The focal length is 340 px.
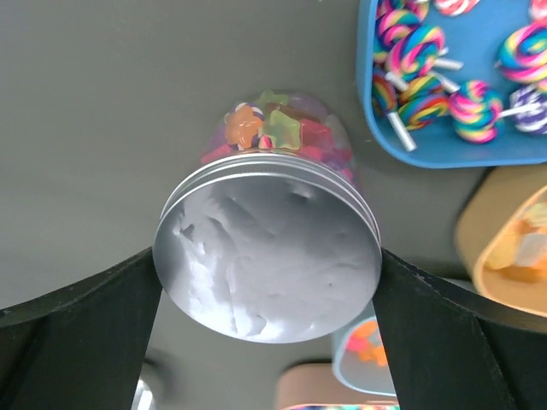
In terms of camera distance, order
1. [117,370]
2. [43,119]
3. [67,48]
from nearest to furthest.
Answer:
[117,370]
[67,48]
[43,119]

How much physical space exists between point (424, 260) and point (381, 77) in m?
0.145

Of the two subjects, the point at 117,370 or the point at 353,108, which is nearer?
the point at 117,370

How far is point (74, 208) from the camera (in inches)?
9.43

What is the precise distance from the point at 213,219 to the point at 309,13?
0.389ft

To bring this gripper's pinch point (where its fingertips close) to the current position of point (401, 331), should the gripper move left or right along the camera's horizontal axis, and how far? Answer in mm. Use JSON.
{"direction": "right", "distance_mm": 46}

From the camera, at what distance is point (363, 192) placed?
0.705 ft

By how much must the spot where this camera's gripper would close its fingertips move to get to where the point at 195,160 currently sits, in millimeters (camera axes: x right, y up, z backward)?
(-45, 50, -62)

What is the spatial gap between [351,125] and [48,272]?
0.885ft

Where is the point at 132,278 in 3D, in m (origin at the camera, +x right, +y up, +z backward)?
(-0.048, -0.024, -0.112)

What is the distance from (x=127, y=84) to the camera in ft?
0.617

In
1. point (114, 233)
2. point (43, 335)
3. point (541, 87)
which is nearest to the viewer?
point (43, 335)

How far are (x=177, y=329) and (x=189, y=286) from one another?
211 mm

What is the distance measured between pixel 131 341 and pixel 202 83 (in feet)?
0.445

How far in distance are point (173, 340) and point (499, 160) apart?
0.299 meters

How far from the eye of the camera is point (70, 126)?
205 mm

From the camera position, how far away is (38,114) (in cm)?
20.2

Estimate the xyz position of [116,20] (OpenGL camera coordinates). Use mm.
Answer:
(-81, 96, -171)

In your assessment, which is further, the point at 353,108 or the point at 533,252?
the point at 533,252

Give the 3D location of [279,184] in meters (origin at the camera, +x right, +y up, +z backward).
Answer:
(0.002, 0.007, -0.104)

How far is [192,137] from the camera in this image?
203mm

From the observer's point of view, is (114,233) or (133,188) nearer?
(133,188)

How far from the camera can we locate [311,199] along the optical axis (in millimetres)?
106

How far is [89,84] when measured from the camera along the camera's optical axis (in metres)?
0.190

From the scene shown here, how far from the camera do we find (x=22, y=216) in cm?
24.7

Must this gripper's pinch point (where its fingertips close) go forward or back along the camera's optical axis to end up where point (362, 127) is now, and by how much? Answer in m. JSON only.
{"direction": "forward", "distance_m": 0.043}

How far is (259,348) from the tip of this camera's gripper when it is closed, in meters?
0.199
